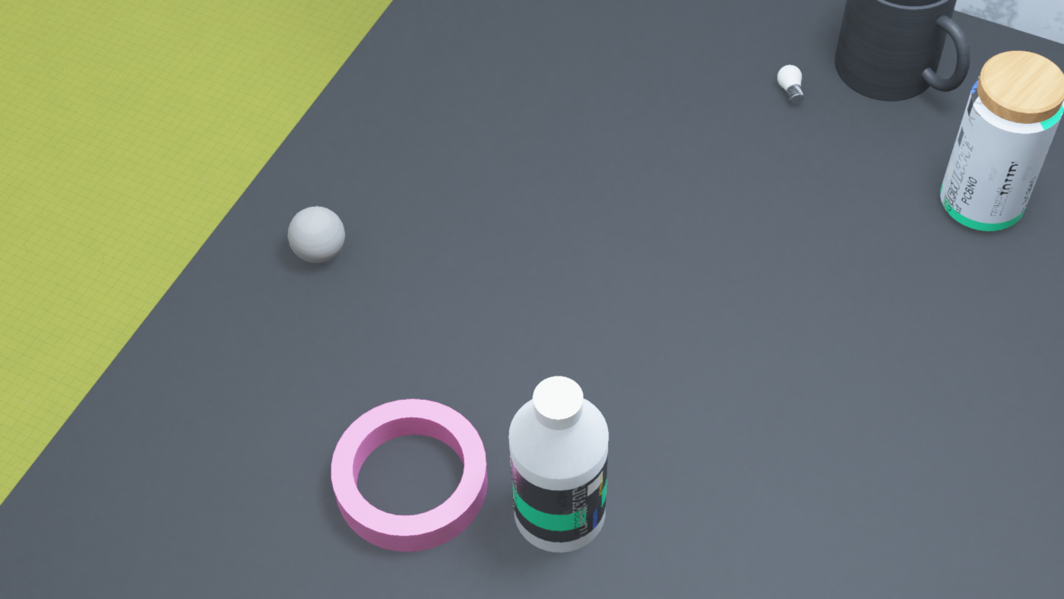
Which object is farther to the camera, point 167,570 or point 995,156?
point 995,156

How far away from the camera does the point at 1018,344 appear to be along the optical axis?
1098 millimetres

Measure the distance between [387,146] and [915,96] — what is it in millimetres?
433

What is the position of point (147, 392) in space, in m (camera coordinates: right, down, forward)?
(-0.277, 0.067, 1.091)

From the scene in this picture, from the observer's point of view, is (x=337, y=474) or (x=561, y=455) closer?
(x=561, y=455)

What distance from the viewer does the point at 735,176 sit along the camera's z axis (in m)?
1.195

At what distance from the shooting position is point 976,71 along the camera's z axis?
4.117ft

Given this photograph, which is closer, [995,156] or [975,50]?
[995,156]

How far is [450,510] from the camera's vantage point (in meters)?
1.004

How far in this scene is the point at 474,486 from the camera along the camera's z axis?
1014mm

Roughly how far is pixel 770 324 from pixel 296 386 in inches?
13.74

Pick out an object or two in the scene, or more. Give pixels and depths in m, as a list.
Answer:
- jar (1003, 140): 1.070 m

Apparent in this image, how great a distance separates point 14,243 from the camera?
2041 millimetres

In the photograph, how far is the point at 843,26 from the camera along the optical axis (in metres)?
1.224

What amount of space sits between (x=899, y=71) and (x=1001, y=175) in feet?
0.496

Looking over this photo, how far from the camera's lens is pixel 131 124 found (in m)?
2.162

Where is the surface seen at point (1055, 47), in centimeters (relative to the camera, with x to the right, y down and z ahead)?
(43.8, -21.1, 126.8)

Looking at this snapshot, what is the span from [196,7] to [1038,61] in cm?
152.5
